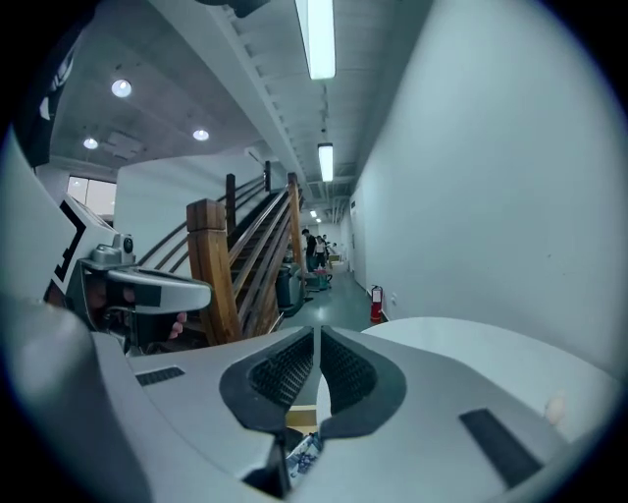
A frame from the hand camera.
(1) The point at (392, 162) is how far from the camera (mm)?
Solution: roughly 1196 mm
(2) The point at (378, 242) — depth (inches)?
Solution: roughly 77 in
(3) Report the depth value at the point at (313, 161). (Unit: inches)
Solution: roughly 110 in
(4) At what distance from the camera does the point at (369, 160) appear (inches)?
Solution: roughly 76 in
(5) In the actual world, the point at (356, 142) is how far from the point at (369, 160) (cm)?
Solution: roughly 59 cm
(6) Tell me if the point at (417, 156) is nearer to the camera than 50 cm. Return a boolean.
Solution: false
